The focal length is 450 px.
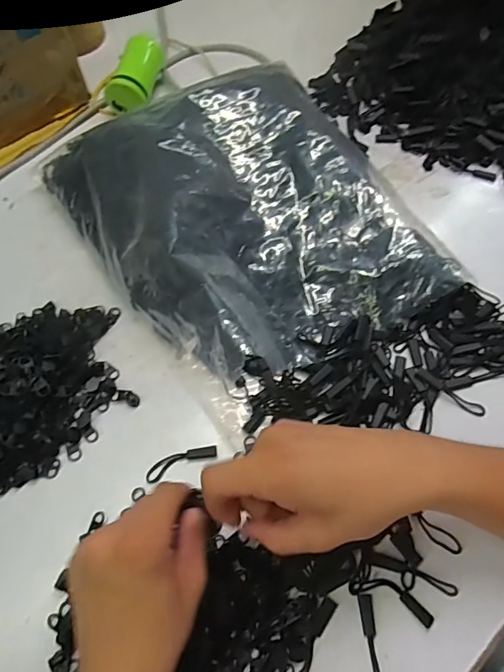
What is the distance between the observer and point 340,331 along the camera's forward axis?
0.389 m

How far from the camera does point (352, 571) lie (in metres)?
0.315

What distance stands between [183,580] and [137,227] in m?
0.262

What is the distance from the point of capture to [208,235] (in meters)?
0.382

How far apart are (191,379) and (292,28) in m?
0.519

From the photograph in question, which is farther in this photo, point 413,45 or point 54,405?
point 413,45

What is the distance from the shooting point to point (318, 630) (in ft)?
0.987

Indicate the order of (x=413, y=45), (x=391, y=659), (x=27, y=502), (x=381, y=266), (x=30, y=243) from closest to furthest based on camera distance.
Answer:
(x=391, y=659), (x=27, y=502), (x=381, y=266), (x=30, y=243), (x=413, y=45)

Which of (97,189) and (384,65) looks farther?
(384,65)

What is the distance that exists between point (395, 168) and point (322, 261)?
6.62 inches

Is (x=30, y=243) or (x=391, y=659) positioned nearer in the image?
(x=391, y=659)

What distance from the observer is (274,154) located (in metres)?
0.433

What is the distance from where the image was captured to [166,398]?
15.04 inches

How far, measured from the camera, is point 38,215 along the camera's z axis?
1.551ft

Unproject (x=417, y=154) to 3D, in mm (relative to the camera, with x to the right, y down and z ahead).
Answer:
(182, -198, 494)

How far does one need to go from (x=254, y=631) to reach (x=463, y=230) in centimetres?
40.2

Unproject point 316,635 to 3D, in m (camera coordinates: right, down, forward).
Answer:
(0.043, 0.198, 0.300)

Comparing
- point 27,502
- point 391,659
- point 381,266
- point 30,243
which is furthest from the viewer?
point 30,243

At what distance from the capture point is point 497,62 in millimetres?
491

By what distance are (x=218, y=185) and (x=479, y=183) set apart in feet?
0.915

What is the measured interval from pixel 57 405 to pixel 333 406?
22.4 cm

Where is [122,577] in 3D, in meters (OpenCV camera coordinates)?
(-0.067, 0.125, 0.234)

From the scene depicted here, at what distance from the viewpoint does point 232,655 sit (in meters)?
0.294
